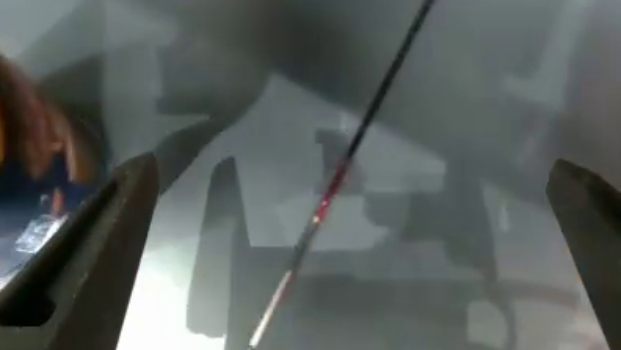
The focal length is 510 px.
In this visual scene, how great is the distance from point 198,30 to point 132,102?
0.138 ft

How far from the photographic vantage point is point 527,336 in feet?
0.635

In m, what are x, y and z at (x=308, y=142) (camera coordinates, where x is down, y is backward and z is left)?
(-0.013, -0.209, 0.001)

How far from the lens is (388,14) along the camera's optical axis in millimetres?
231

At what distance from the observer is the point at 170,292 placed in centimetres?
18.7

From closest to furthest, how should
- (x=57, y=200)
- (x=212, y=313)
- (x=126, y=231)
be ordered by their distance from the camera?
(x=126, y=231) → (x=57, y=200) → (x=212, y=313)

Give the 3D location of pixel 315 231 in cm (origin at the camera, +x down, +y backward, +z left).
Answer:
(2.2, -19.8, -0.2)

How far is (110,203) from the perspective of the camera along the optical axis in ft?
0.330

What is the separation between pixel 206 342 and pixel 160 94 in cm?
9.9

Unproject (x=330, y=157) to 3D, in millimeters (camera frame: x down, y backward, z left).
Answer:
(-7, -208, -8)

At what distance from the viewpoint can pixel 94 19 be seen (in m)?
0.217

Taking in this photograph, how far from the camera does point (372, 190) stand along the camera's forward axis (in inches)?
8.10

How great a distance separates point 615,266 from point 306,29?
6.45 inches

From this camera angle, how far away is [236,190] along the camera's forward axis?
0.200 meters

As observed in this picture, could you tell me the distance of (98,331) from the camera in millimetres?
88

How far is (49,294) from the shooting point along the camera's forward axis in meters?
0.082

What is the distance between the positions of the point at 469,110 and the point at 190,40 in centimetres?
12.2

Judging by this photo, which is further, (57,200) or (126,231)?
(57,200)

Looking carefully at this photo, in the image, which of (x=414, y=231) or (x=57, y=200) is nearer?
(x=57, y=200)

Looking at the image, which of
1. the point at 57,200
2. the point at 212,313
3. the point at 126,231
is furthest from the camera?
the point at 212,313

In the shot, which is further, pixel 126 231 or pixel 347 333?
pixel 347 333
